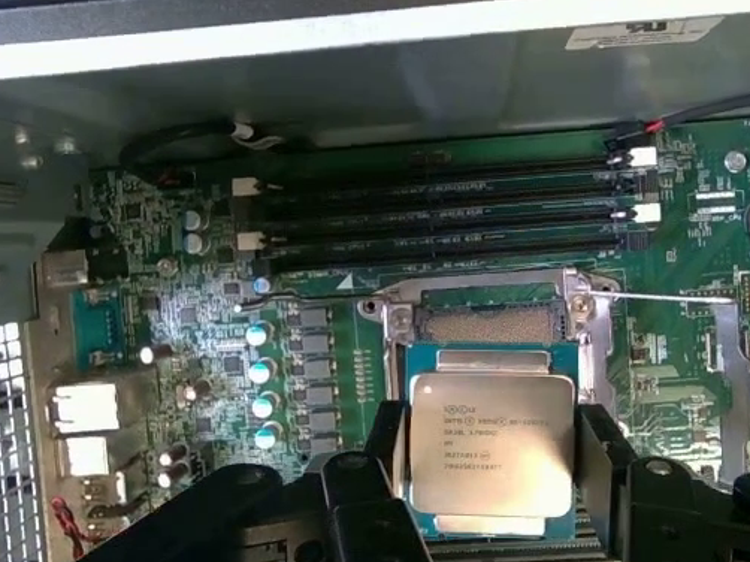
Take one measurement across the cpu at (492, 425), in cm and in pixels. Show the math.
Real span: about 4.4 cm
Endpoints: (492, 347), (492, 534)
Span in pixels = 534 - 347 = 187 px
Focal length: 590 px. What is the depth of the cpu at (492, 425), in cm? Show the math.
Distance from the camera = focal length * real span / span in pixels = 590 * 4.4 / 187 = 13.9 cm
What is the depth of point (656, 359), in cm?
23.2
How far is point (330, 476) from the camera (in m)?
0.105
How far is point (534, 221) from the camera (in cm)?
22.8
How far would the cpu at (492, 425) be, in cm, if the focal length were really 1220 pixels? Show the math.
Distance from the camera = focal length * real span / span in pixels = 1220 * 4.4 / 187 = 28.7 cm
